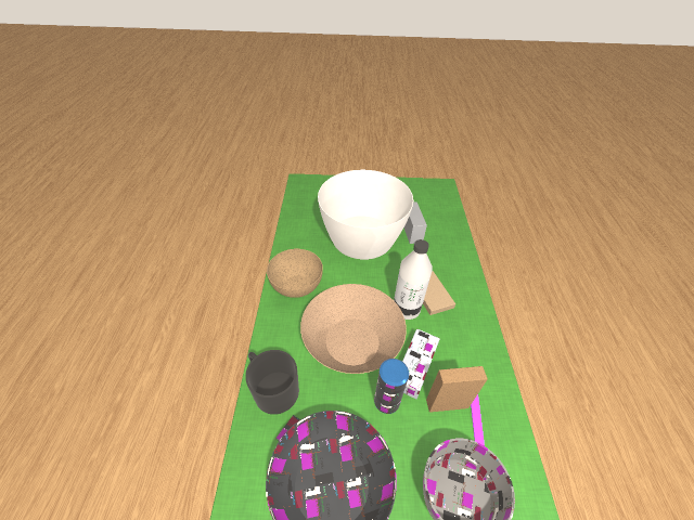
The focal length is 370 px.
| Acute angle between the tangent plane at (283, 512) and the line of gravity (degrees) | 36 |
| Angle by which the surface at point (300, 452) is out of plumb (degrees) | 44 |
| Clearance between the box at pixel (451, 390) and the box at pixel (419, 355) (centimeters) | 1.7 |
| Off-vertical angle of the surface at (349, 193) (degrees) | 14 |
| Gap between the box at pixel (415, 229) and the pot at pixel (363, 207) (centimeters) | 1.9 |
